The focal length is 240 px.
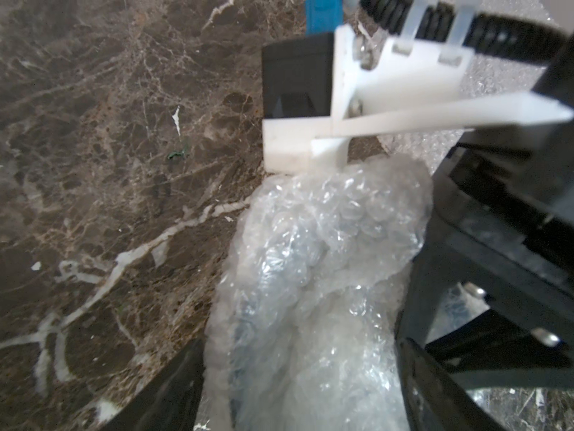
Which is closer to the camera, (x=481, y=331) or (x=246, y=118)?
(x=481, y=331)

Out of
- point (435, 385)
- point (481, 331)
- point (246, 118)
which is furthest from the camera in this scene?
point (246, 118)

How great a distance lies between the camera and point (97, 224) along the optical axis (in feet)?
0.449

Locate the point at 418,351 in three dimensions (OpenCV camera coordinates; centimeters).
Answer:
(4.6, 4.4, 8.1)

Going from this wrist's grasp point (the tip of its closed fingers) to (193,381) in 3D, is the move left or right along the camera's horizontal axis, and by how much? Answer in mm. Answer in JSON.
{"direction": "left", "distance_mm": 38}

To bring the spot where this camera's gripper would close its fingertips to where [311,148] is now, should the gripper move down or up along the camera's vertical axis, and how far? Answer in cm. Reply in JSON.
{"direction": "up", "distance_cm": 7.3}

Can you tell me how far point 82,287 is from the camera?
13.1 centimetres

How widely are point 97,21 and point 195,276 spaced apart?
160 millimetres

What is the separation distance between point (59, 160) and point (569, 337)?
22.2 centimetres

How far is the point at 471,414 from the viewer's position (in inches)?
2.29

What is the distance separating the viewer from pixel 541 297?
0.059m

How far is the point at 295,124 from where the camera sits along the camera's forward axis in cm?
8.9

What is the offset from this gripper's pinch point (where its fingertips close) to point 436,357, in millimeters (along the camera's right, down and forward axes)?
(63, 10, 11)

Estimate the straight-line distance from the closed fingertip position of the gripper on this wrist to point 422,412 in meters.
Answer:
0.045

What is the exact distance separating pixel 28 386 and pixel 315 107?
174mm

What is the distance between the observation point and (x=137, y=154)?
0.485 feet

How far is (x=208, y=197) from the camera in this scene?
152 mm

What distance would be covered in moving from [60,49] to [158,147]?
7.5cm

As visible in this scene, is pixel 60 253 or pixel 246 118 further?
pixel 246 118

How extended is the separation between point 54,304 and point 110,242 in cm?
3.6

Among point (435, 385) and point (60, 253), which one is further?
point (60, 253)

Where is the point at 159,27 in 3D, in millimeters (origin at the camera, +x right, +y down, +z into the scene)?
(-84, -117, 165)

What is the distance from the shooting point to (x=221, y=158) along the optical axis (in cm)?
15.9

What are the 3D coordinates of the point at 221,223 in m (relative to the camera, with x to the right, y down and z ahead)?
(-0.040, 0.005, 0.151)

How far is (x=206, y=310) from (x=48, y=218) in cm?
9.3

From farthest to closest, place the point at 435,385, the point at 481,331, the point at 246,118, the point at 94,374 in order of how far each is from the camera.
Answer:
the point at 246,118 > the point at 94,374 > the point at 481,331 > the point at 435,385

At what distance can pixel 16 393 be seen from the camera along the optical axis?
0.118 m
